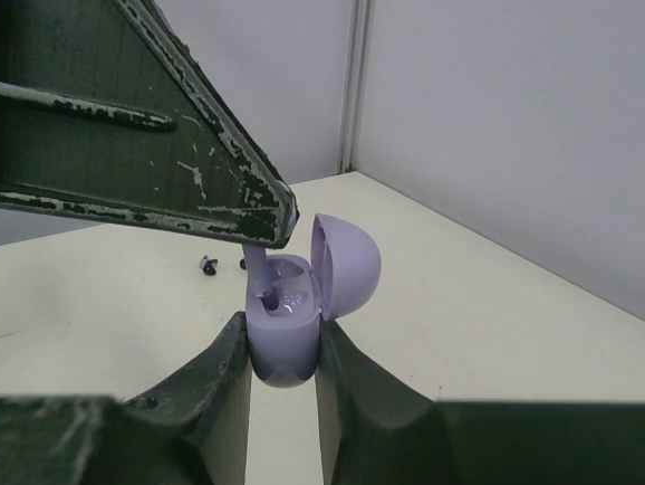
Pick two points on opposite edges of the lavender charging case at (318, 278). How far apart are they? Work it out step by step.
Actual size: about 4.8 cm
Edge pixels: (253, 365), (357, 227)
Apparent size = sqrt((357 - 253)^2 + (365 - 227)^2) = 173 px
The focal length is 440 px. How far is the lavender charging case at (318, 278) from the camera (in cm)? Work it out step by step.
Distance = focal length * actual size / apparent size = 440 * 4.8 / 173 = 12.2 cm
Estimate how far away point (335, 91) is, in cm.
84.6
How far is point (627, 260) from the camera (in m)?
0.532
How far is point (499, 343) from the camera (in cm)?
46.4
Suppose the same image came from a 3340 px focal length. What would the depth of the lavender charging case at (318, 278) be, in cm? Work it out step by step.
Distance = focal length * actual size / apparent size = 3340 * 4.8 / 173 = 92.7 cm
